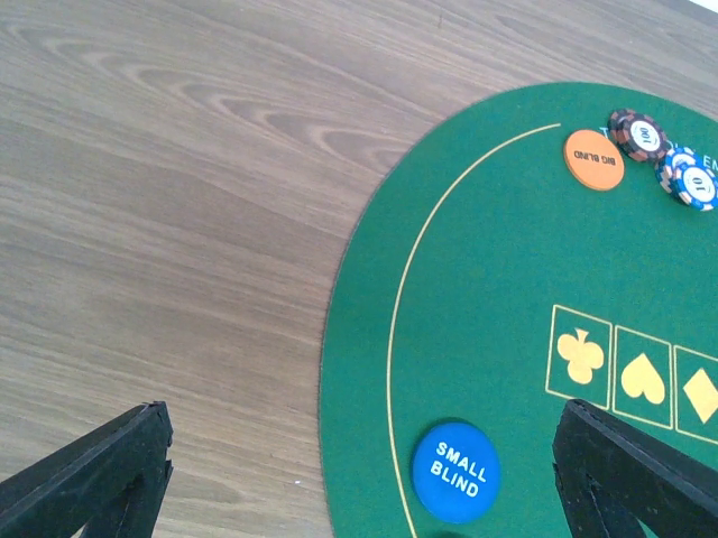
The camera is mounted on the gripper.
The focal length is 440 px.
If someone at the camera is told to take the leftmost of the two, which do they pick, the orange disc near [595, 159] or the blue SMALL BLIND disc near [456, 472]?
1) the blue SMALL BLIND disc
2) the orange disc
1) the blue SMALL BLIND disc

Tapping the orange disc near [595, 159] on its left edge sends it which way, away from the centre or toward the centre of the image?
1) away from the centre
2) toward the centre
1) away from the centre

